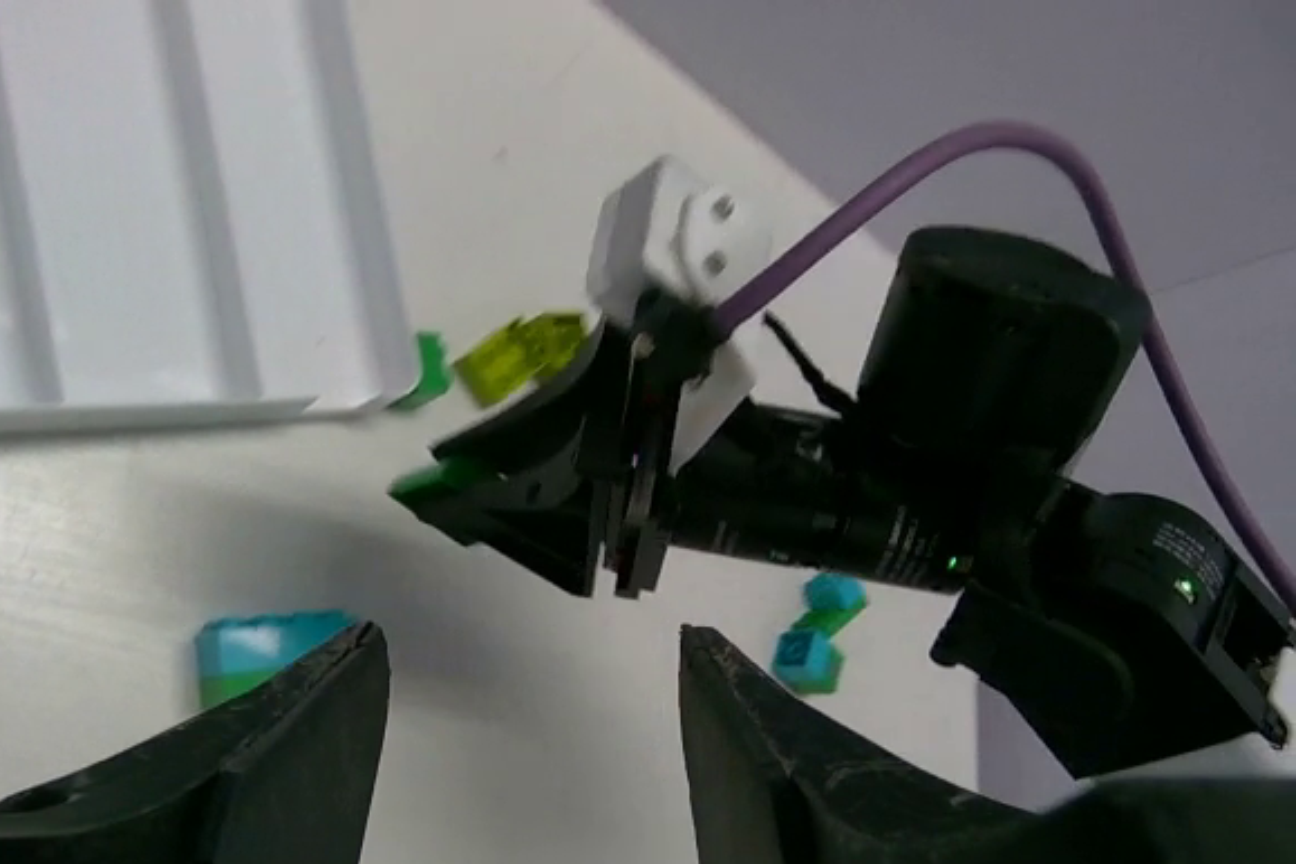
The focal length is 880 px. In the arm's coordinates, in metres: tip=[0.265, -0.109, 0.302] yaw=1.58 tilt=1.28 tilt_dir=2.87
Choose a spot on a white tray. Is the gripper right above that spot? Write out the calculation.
White tray: at (124, 218)
Where the gripper would land: (85, 735)
Error right in the picture ~ -0.021 m, after correcting for the viewing angle (in raw pixels, the point is right of the landing spot)
Error up in the picture ~ 0.224 m
Picture right, in the arm's axes = (cos(yaw), sin(yaw)) = (cos(1.58), sin(1.58)) = (-0.009, 1.000)
Picture up, in the arm's axes = (-sin(yaw), cos(yaw)) = (-1.000, -0.009)
Move = error right * picture right + error up * picture up = -0.021 * (-0.009, 1.000) + 0.224 * (-1.000, -0.009) = (-0.224, -0.023) m
Target = tip + move = (0.265, -0.109) + (-0.224, -0.023) = (0.041, -0.132) m
Distance to move = sqrt((-0.224)**2 + (-0.023)**2) = 0.225 m
Lined up (within 0.02 m)? 0.225 >= 0.02, so no
